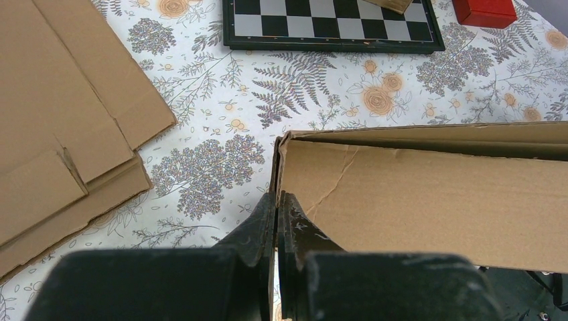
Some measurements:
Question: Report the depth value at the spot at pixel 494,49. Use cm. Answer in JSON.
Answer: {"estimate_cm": 45.7}

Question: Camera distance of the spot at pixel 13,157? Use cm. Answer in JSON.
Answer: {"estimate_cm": 30.3}

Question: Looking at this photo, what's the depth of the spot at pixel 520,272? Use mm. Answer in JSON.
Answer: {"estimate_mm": 343}

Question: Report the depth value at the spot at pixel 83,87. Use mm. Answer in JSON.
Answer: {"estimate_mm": 335}

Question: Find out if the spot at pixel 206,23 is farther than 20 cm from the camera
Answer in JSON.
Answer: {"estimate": true}

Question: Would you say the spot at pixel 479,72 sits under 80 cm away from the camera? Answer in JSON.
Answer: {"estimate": true}

